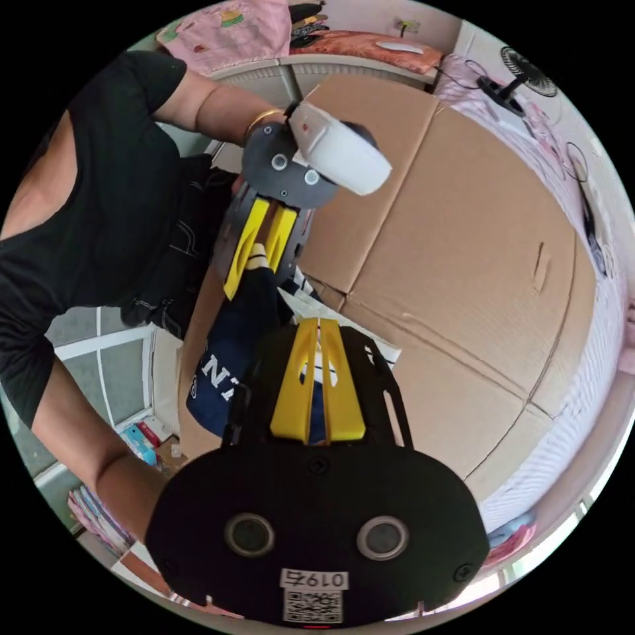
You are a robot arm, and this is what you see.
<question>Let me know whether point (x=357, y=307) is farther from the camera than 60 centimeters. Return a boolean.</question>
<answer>False</answer>
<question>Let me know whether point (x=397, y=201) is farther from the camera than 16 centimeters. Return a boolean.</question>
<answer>True</answer>
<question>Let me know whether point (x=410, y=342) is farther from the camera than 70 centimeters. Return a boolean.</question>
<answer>False</answer>
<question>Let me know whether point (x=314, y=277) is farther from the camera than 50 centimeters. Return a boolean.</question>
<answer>False</answer>
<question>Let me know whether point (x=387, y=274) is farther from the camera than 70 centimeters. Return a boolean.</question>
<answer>False</answer>
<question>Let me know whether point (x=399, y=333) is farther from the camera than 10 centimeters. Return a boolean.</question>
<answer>True</answer>
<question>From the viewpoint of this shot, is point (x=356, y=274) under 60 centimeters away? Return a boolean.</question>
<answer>True</answer>
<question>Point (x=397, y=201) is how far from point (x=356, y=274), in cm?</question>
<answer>14.8 centimeters.</answer>
